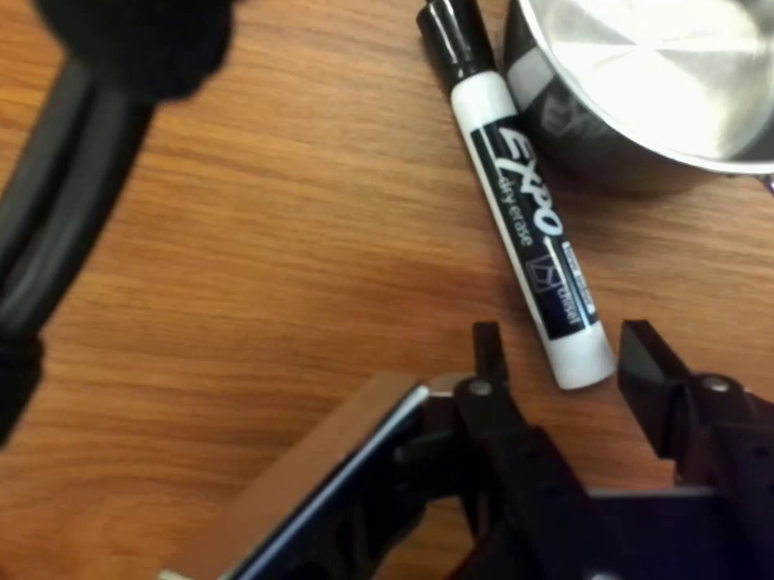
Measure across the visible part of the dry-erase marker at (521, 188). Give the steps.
Physical size ≈ 1.8 cm
Opposite edges: (487, 202), (543, 179)
Size in the image = √((543 - 487)² + (202 - 179)²) = 61 px
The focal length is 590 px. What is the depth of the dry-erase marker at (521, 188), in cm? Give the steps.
Depth = focal length × physical size / size in the image = 590 × 1.8 / 61 = 17.4 cm
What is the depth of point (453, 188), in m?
0.191
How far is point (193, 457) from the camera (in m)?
0.193
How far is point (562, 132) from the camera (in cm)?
16.1
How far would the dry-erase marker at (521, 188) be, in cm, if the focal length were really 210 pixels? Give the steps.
Depth = focal length × physical size / size in the image = 210 × 1.8 / 61 = 6.2 cm
